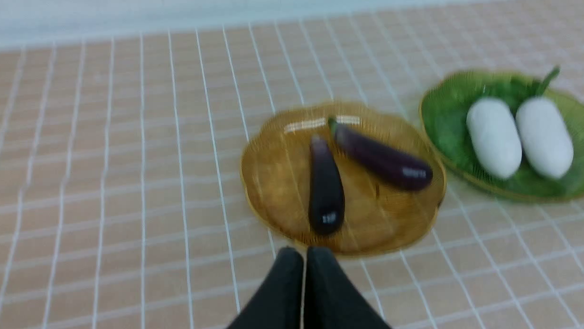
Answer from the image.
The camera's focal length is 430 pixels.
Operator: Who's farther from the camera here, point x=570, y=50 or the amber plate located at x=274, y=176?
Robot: point x=570, y=50
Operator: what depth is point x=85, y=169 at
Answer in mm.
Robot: 560 mm
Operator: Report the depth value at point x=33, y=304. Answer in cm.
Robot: 43.9 cm
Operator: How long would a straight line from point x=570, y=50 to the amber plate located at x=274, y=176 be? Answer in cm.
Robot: 63.3 cm
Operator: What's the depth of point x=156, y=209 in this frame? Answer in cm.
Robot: 52.0 cm
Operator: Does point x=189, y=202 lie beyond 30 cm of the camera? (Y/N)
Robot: Y
